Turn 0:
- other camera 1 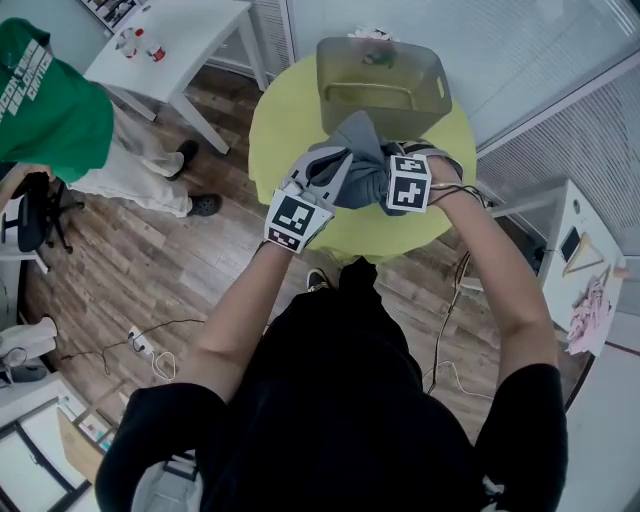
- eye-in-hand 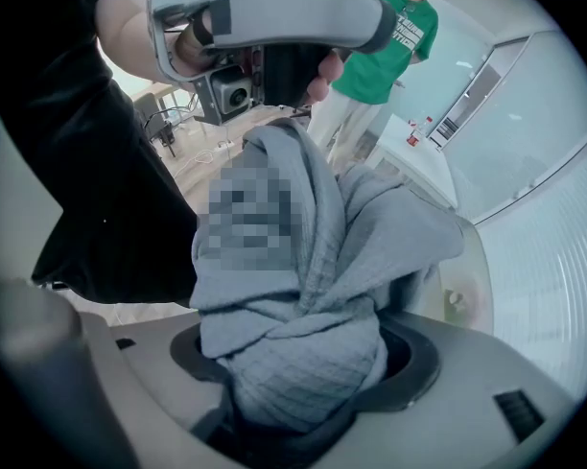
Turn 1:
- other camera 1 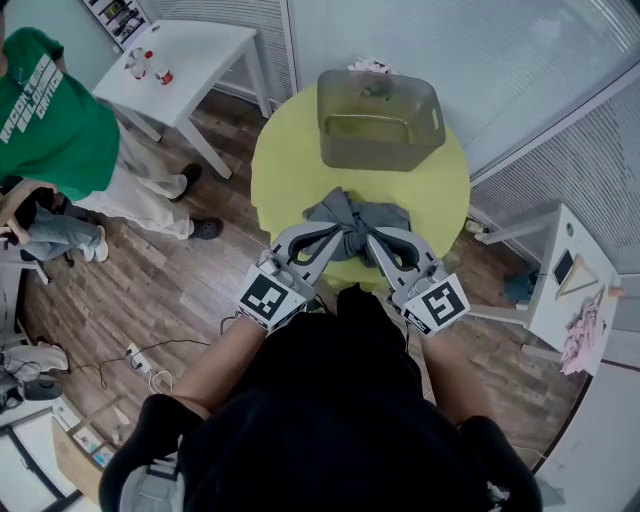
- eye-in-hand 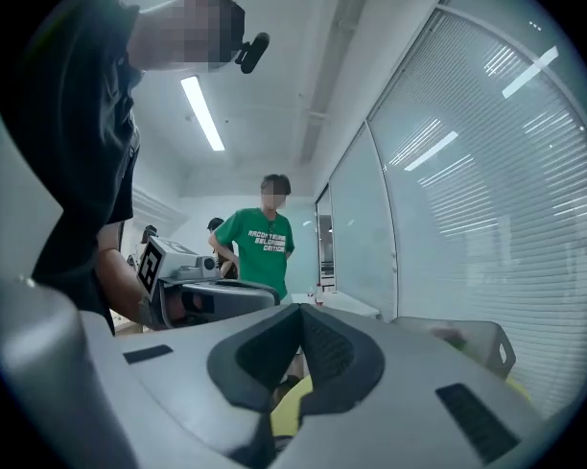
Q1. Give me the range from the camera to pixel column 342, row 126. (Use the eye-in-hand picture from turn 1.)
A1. Roughly 4.9 ft.

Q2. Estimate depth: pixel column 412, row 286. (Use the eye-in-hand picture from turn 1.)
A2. Roughly 2.2 ft.

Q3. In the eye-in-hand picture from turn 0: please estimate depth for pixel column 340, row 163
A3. Roughly 3.3 ft.

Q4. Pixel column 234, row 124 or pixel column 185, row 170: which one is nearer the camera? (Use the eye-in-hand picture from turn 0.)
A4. Pixel column 185, row 170.

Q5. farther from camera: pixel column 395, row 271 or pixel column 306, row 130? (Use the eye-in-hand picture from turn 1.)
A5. Pixel column 306, row 130.

